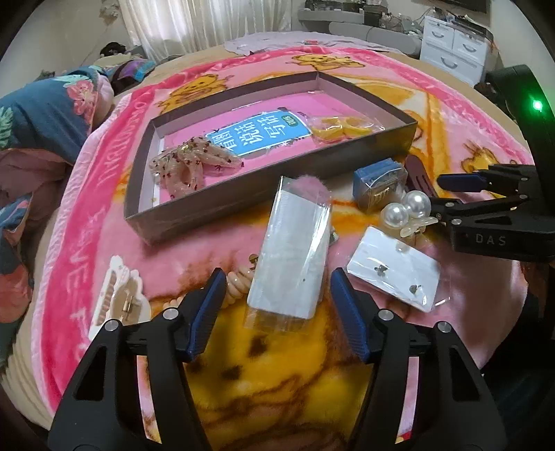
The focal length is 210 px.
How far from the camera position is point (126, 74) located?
740 millimetres

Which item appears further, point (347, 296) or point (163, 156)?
point (163, 156)

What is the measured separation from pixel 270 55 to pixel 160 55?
2.246 m

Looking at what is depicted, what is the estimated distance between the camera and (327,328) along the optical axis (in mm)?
113

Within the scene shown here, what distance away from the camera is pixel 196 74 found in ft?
1.668

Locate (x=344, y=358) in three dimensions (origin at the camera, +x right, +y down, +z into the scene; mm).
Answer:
(39, 79, 100)

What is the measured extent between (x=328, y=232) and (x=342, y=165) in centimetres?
8.1

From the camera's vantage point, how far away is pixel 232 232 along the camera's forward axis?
16.8cm

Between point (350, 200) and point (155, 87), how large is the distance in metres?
0.641

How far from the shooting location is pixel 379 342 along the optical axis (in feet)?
0.202

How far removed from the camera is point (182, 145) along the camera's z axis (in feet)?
0.669

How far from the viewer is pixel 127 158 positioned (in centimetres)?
28.5

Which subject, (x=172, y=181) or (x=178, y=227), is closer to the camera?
(x=178, y=227)

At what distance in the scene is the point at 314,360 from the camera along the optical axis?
103 millimetres

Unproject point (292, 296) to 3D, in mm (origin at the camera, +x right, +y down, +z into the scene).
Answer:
(8, 41, 112)

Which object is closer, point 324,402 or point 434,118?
point 324,402
